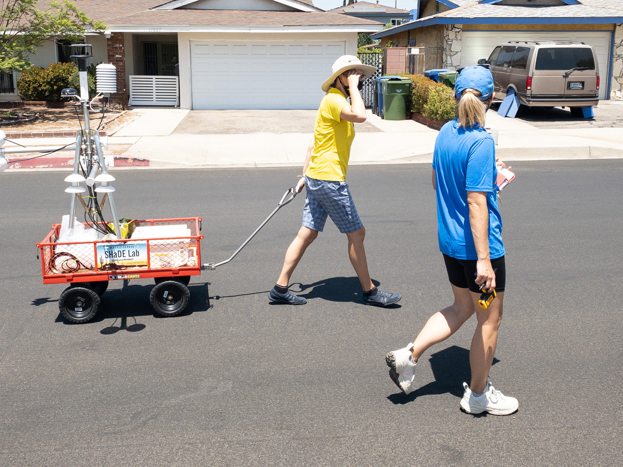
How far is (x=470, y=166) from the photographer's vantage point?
11.5ft

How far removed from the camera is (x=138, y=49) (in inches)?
990

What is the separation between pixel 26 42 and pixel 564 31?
53.8 ft

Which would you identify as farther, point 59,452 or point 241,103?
point 241,103

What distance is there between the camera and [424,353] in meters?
4.77

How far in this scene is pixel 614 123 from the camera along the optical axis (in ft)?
58.0

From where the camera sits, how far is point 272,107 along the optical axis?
22.7 m

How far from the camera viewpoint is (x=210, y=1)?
24069 millimetres

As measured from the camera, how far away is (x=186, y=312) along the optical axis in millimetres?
5387

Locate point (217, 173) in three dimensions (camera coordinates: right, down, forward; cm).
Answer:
(-161, -102, 1195)

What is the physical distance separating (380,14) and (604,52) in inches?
1854

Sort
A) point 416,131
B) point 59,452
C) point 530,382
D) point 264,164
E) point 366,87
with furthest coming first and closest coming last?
point 366,87 → point 416,131 → point 264,164 → point 530,382 → point 59,452

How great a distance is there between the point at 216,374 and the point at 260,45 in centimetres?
1938

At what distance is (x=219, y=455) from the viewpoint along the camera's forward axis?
3.46 metres

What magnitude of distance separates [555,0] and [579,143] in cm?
1155

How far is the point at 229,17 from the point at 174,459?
20.9 metres

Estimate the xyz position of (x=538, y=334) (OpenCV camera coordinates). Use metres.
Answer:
(1.57, 0.70, 4.95)

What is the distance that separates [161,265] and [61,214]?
3.97 m

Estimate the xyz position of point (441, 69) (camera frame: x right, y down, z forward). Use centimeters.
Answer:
(405, -510, 2186)

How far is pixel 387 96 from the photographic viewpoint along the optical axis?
19.2m

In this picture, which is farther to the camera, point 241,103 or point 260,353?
point 241,103

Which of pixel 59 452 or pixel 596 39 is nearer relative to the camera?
pixel 59 452

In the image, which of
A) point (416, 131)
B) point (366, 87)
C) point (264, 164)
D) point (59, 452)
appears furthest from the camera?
point (366, 87)
